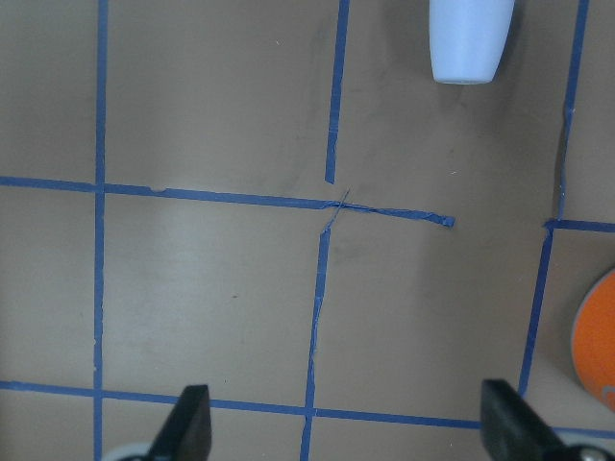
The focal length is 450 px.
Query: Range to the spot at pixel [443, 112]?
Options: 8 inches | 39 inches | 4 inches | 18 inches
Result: 18 inches
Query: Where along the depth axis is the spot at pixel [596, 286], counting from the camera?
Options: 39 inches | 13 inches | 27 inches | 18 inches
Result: 18 inches
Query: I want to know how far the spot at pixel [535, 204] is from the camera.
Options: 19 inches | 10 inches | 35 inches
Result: 19 inches
